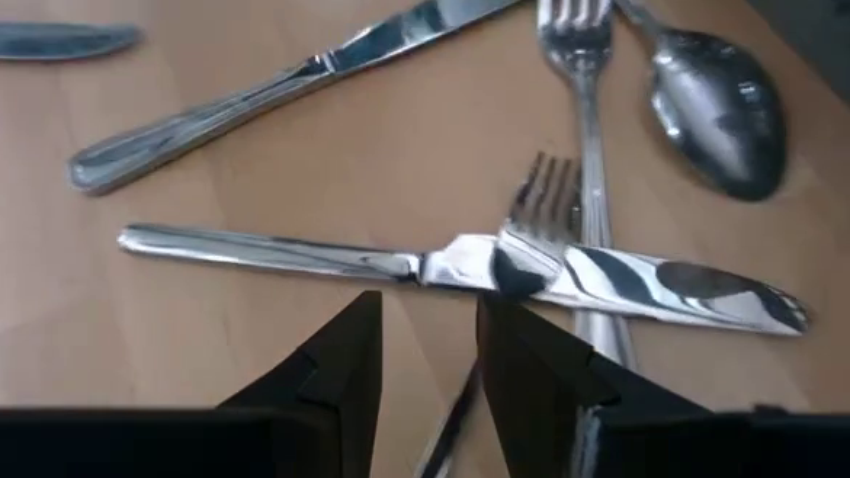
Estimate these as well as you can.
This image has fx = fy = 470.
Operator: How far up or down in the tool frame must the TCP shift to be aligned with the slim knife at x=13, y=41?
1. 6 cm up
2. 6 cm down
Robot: 1. 6 cm up
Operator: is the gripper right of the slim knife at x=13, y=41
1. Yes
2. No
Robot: 1. Yes
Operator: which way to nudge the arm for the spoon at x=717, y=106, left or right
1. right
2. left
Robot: 1. right
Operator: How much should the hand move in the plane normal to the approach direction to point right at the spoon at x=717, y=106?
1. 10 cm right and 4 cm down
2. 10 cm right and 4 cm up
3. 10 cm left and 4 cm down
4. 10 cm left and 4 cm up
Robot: 2. 10 cm right and 4 cm up
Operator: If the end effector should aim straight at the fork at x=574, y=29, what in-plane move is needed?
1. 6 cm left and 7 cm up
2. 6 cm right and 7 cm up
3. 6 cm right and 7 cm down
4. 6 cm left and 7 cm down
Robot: 2. 6 cm right and 7 cm up
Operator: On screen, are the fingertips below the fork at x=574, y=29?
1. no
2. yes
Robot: 2. yes
